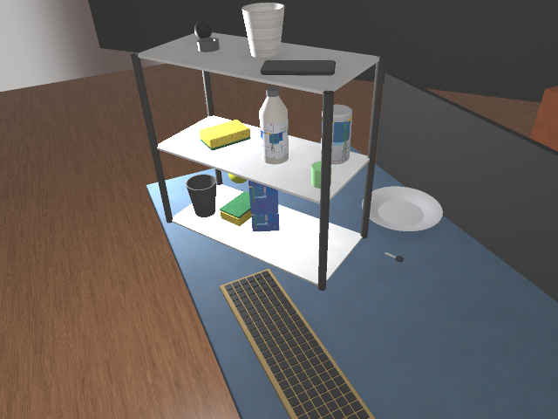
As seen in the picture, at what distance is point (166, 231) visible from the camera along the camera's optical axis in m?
1.261

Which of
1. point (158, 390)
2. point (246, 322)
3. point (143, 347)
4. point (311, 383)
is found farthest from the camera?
point (143, 347)

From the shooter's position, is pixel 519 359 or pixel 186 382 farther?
pixel 186 382

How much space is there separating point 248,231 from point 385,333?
46.1cm

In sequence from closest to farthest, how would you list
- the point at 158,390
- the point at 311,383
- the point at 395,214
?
the point at 311,383, the point at 395,214, the point at 158,390

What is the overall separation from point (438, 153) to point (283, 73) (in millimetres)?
823

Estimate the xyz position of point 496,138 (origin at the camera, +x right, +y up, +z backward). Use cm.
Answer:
(60.3, 19.7, -128.1)

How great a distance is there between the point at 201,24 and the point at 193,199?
0.456 m

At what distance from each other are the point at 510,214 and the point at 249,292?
79.0 cm

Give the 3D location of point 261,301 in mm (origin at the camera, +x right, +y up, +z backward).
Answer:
(-38, -205, -1015)

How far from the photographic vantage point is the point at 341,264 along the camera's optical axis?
1133 millimetres

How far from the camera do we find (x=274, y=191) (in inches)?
45.90

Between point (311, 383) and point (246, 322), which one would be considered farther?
point (246, 322)

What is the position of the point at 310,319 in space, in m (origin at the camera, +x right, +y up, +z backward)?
(0.069, -0.239, -0.990)

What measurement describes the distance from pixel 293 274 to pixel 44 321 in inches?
64.03

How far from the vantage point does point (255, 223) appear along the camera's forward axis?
1223 millimetres

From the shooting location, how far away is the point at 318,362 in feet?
2.891

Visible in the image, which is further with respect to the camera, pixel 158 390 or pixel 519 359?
pixel 158 390

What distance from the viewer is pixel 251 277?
1079 mm

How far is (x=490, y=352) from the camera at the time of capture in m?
0.912

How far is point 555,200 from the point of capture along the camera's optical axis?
3.821ft

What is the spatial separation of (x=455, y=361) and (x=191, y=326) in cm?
146.0

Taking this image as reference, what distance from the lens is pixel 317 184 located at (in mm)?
971
